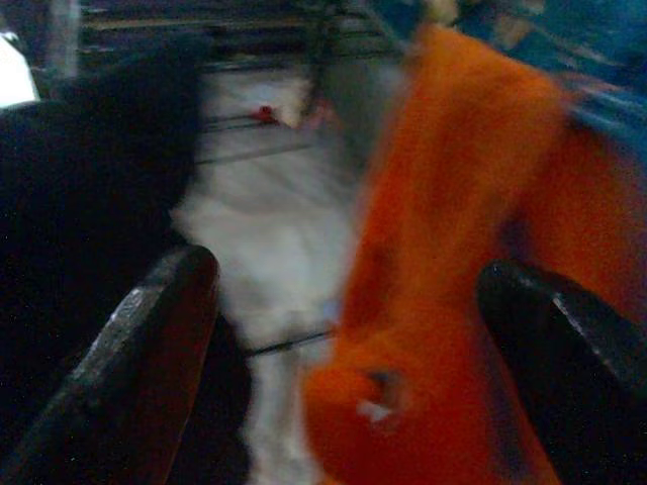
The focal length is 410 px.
Work out how far point [184, 379] is from the camera's viewpoint. Report lengths in m.
~0.078m
If you stretched a string from point [184, 379] straight to point [181, 279], how long would it be, in m?
~0.019m
Where along the depth axis is point [153, 295], counting from the camera, in m?
~0.072m
Give me the depth of point [181, 279]. Report lengths in m.
~0.079m
So how far away from us is point [153, 289] in this picture, in m?
~0.073m
For this photo, is point [504, 348] or point [586, 374] closer to the camera?
Point [586, 374]
What is the distance between the camera and point [549, 324], in m?
~0.074m
If I drew a straight line from point [153, 295] to point [153, 289], how long would it be, in m?
~0.002m
